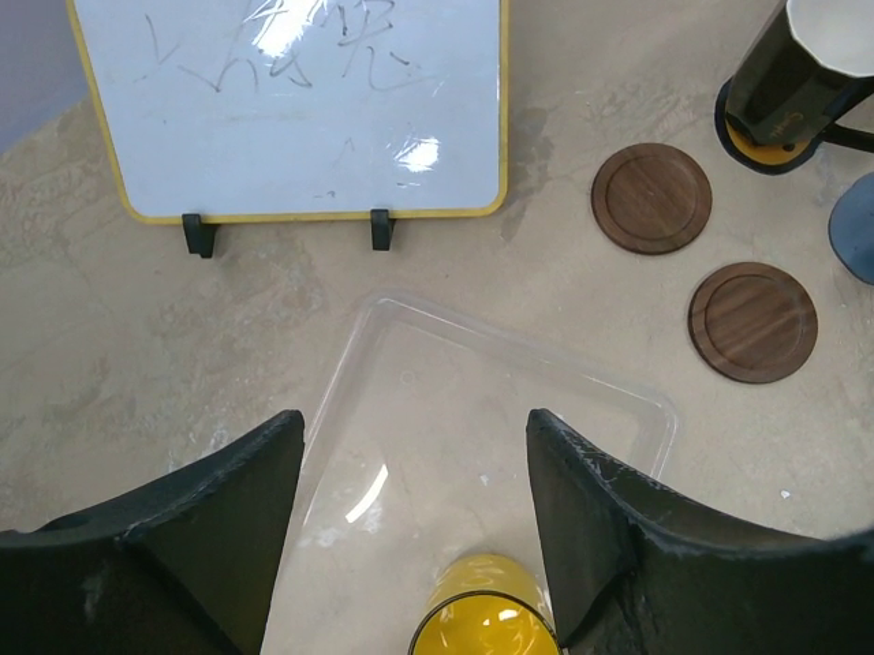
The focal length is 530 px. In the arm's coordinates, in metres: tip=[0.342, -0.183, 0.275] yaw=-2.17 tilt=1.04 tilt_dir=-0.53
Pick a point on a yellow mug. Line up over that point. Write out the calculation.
Yellow mug: pixel (486, 603)
Where the gripper would land: (470, 434)
Error right in the picture ≈ 0.013 m
Error up in the picture ≈ -0.099 m
Picture right, in the arm's axes = (cos(yaw), sin(yaw)) = (cos(-2.17), sin(-2.17)) = (-0.564, -0.826)
Picture up, in the arm's axes = (-sin(yaw), cos(yaw)) = (0.826, -0.564)
Move = error right × picture right + error up × picture up = 0.013 × (-0.564, -0.826) + (-0.099) × (0.826, -0.564) = (-0.089, 0.045) m
Target = tip + move = (0.342, -0.183) + (-0.089, 0.045) = (0.253, -0.138) m
Distance to move = √((-0.089)² + 0.045²) = 0.100 m
Lined up before moving (within 0.02 m)? 0.100 ≥ 0.02, so no
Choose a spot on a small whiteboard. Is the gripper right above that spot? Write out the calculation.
Small whiteboard: pixel (247, 109)
Where the gripper would land: (470, 434)
Error right in the picture ≈ -0.151 m
Error up in the picture ≈ 0.227 m
Picture right, in the arm's axes = (cos(yaw), sin(yaw)) = (cos(-2.17), sin(-2.17)) = (-0.564, -0.826)
Picture up, in the arm's axes = (-sin(yaw), cos(yaw)) = (0.826, -0.564)
Move = error right × picture right + error up × picture up = -0.151 × (-0.564, -0.826) + 0.227 × (0.826, -0.564) = (0.273, -0.003) m
Target = tip + move = (0.342, -0.183) + (0.273, -0.003) = (0.615, -0.186) m
Distance to move = √(0.273² + (-0.003)²) = 0.273 m
Lined up (within 0.02 m)? 0.273 ≥ 0.02, so no
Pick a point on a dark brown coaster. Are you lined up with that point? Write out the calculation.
Dark brown coaster: pixel (754, 326)
Where the gripper would land: (470, 434)
Error right in the picture ≈ 0.208 m
Error up in the picture ≈ 0.074 m
Picture right, in the arm's axes = (cos(yaw), sin(yaw)) = (cos(-2.17), sin(-2.17)) = (-0.564, -0.826)
Picture up, in the arm's axes = (-sin(yaw), cos(yaw)) = (0.826, -0.564)
Move = error right × picture right + error up × picture up = 0.208 × (-0.564, -0.826) + 0.074 × (0.826, -0.564) = (-0.056, -0.214) m
Target = tip + move = (0.342, -0.183) + (-0.056, -0.214) = (0.286, -0.397) m
Distance to move = √((-0.056)² + (-0.214)²) = 0.221 m
Lined up (within 0.02 m)? 0.221 ≥ 0.02, so no
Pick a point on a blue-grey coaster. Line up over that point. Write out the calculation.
Blue-grey coaster: pixel (851, 225)
Where the gripper would land: (470, 434)
Error right in the picture ≈ 0.287 m
Error up in the picture ≈ 0.150 m
Picture right, in the arm's axes = (cos(yaw), sin(yaw)) = (cos(-2.17), sin(-2.17)) = (-0.564, -0.826)
Picture up, in the arm's axes = (-sin(yaw), cos(yaw)) = (0.826, -0.564)
Move = error right × picture right + error up × picture up = 0.287 × (-0.564, -0.826) + 0.150 × (0.826, -0.564) = (-0.038, -0.322) m
Target = tip + move = (0.342, -0.183) + (-0.038, -0.322) = (0.304, -0.505) m
Distance to move = √((-0.038)² + (-0.322)²) = 0.324 m
Lined up before moving (within 0.02 m)? 0.324 ≥ 0.02, so no
